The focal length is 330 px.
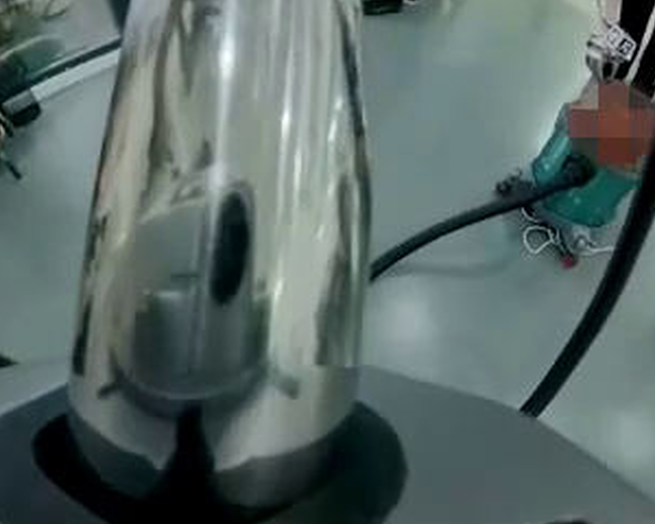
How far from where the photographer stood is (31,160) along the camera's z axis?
3.445 ft

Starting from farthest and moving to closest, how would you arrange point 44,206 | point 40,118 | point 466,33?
point 466,33 > point 40,118 > point 44,206

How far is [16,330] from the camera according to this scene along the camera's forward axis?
0.717 m

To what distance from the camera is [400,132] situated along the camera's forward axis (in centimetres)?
136.4

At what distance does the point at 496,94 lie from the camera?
63.43 inches

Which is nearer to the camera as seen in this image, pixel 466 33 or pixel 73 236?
pixel 73 236

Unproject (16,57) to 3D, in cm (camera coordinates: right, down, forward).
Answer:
(-170.9, -112.7, 105.8)

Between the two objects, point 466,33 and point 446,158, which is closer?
point 446,158

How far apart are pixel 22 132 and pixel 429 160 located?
1.996m

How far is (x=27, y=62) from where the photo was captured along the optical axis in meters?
1.128

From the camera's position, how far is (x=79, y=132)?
1181mm

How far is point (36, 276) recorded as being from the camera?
81.4cm

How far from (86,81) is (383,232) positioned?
1.884 m

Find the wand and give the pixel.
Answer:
[228,134]

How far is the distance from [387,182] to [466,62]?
3.894 ft

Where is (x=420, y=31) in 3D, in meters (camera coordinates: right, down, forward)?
(0.727, -1.449, 1.958)

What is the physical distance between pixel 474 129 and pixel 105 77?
2.025 metres

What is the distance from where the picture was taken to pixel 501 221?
116.9cm
